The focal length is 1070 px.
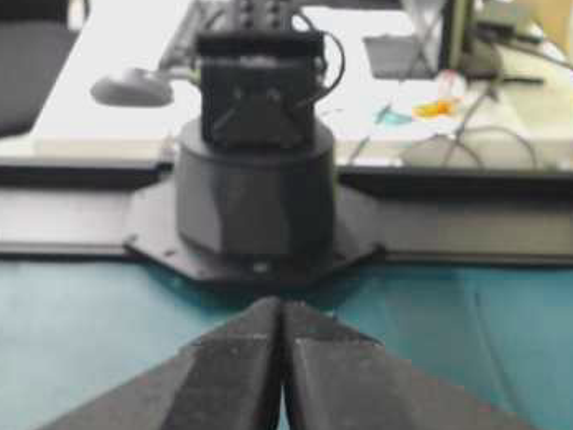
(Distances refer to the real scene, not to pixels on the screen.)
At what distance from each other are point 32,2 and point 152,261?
1688 millimetres

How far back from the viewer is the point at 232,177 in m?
0.792

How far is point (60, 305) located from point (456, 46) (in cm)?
82.9

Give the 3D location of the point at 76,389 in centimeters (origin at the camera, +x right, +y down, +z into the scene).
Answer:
(-13.1, 10.9, 66.0)

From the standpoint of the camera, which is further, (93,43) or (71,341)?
(93,43)

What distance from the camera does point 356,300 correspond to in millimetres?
765

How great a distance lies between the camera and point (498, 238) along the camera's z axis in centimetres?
86.7

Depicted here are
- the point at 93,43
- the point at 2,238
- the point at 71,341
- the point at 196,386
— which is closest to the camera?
the point at 196,386

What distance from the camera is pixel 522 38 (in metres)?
1.561

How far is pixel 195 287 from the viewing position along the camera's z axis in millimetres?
781

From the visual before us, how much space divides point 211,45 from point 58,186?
0.261 metres

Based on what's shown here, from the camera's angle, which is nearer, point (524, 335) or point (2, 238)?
point (524, 335)

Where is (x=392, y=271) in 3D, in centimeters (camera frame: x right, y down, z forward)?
(8.0, 4.2, 80.5)

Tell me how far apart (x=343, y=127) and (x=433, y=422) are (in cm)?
116.0

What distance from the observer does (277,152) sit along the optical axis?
0.811 metres

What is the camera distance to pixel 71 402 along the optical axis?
648mm

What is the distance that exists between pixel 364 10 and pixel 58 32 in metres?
0.898

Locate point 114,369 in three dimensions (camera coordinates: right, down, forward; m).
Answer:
(-0.111, 0.099, 0.682)

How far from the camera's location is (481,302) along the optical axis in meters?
0.767

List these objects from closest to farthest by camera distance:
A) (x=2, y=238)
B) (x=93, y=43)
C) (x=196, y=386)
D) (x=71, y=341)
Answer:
(x=196, y=386), (x=71, y=341), (x=2, y=238), (x=93, y=43)

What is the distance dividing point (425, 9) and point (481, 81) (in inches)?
5.89

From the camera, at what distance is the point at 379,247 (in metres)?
0.827

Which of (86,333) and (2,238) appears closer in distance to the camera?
(86,333)
